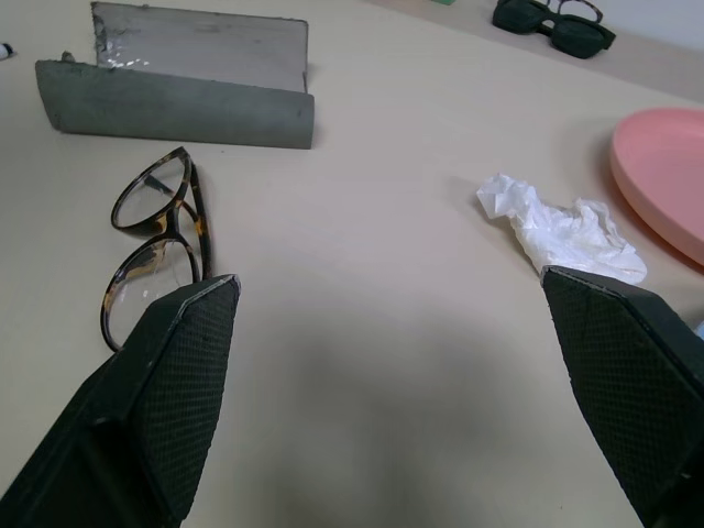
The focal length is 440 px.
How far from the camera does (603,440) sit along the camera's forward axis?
0.254 feet

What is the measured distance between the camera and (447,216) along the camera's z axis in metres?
0.262

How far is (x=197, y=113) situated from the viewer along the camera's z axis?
0.866 feet

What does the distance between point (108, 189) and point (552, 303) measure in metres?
0.230

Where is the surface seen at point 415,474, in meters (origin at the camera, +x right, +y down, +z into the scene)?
(0.021, 0.068, 0.139)

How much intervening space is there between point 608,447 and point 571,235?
0.186 metres

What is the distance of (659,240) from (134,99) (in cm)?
33.1

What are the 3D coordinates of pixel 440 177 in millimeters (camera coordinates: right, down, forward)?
(61, -55, 288)

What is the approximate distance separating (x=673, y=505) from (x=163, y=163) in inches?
9.76

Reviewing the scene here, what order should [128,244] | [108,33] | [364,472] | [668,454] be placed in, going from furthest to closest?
[108,33], [128,244], [364,472], [668,454]

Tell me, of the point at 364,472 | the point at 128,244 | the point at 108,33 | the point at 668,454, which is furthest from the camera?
the point at 108,33

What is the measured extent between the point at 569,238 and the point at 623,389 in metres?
0.186

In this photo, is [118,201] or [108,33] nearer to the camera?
[118,201]

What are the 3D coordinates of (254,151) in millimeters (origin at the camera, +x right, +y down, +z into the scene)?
(-60, -71, 280)

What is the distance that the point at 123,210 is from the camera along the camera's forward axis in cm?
22.7

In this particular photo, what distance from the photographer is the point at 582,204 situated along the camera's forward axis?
254 millimetres

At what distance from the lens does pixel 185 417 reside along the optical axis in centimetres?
7.0

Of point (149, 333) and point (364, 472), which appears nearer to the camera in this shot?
point (149, 333)

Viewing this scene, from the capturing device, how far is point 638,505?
6.8cm

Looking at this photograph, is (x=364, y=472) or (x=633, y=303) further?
(x=364, y=472)

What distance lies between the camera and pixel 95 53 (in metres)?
0.338

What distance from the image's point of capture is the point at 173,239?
204 millimetres
